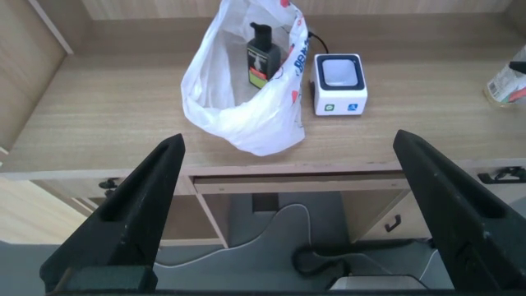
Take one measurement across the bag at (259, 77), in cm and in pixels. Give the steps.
Physical size ~ 22.1 cm
Edge pixels: (184, 74), (301, 79)
Size in pixels = sqrt((301 - 184)**2 + (79 - 74)**2) = 117 px
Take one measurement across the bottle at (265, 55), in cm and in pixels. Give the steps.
Physical size ~ 6.4 cm
Edge pixels: (247, 55), (280, 55)
Size in pixels = 280 - 247 = 33 px
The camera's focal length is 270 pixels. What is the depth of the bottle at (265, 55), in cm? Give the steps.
Distance from the camera = focal length * physical size / size in pixels = 270 * 6.4 / 33 = 52.4 cm
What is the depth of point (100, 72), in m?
0.615
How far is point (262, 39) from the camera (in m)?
0.491
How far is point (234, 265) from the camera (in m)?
1.053
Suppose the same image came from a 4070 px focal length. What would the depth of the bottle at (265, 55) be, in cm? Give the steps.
Distance from the camera = focal length * physical size / size in pixels = 4070 * 6.4 / 33 = 789.3 cm
